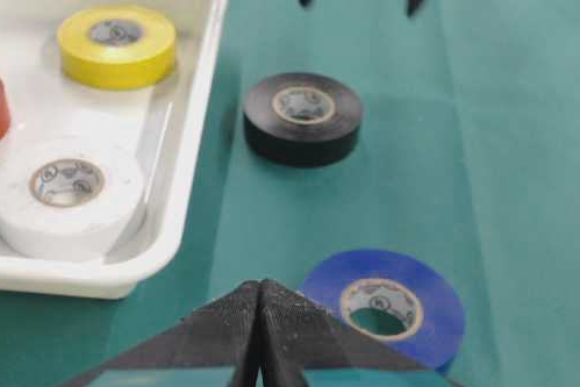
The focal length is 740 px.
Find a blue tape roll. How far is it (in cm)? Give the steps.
Position in the image: (324, 285)
Opposite edges: (326, 259), (463, 335)
Span in the image = √((463 - 326)² + (335 - 259)²) = 157 px
Real span ≈ 6.4 cm
Depth = focal length · real span / span in the image = 740 · 6.4 / 157 = 30.2 cm
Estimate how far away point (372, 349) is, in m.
0.106
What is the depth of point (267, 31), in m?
0.463
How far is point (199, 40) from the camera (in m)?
0.438
